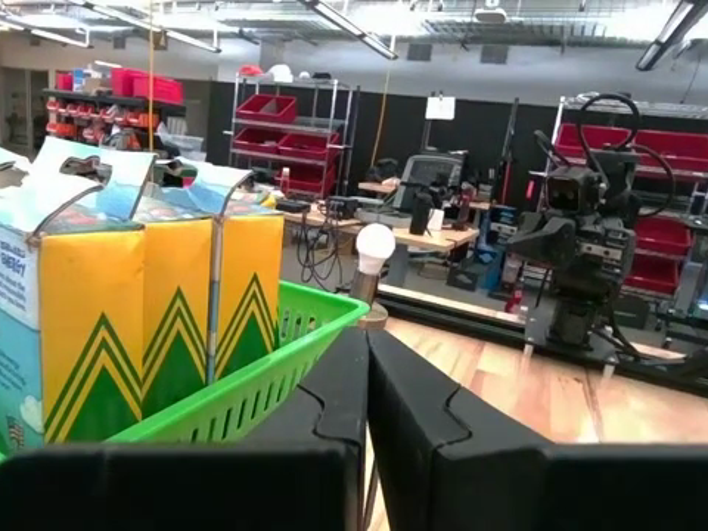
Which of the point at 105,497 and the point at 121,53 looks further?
the point at 121,53

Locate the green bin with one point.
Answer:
(275,354)

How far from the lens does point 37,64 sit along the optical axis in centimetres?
518.2

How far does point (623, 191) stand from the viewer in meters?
0.61

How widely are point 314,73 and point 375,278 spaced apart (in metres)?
4.99

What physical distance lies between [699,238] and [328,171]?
317.7cm

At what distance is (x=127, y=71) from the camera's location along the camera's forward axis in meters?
2.77

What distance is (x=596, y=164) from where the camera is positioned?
2.001ft

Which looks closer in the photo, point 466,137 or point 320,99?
point 466,137

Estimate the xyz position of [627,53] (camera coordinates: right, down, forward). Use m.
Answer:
(2.452, -1.902, 4.441)

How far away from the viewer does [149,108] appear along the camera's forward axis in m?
2.63

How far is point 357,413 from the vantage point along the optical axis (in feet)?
0.22

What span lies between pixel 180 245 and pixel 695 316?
4197mm

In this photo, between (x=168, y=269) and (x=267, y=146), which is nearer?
(x=168, y=269)

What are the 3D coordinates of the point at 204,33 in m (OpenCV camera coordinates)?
(-1.718, -2.663, 5.369)

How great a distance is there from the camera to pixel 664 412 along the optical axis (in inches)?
23.69

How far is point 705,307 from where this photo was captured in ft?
11.43

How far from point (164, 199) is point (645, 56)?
17.445 ft
